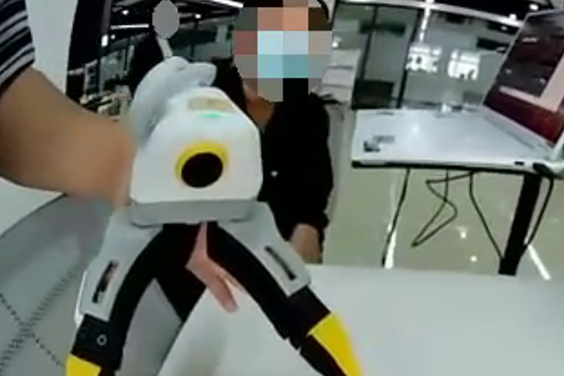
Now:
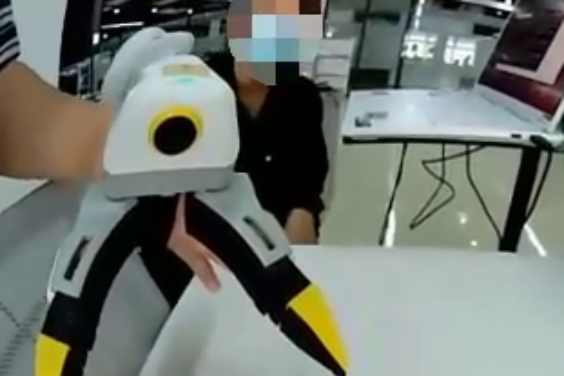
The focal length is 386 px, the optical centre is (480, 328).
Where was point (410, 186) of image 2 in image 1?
[414, 204]
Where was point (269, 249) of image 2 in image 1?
[290, 279]
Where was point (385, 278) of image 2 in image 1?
[395, 302]
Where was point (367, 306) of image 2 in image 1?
[373, 327]
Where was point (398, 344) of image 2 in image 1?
[403, 366]
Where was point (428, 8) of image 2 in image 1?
[434, 21]
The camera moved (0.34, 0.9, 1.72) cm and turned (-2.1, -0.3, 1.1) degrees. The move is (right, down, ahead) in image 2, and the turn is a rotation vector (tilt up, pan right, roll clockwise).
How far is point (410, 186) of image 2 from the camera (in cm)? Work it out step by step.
Same point in image 1: (414, 204)
Lens distortion: too large to triangulate
Estimated depth ≈ 279.8 cm
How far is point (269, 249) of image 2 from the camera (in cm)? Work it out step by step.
Same point in image 1: (290, 279)
Lens distortion: too large to triangulate
Estimated depth ≈ 17.5 cm
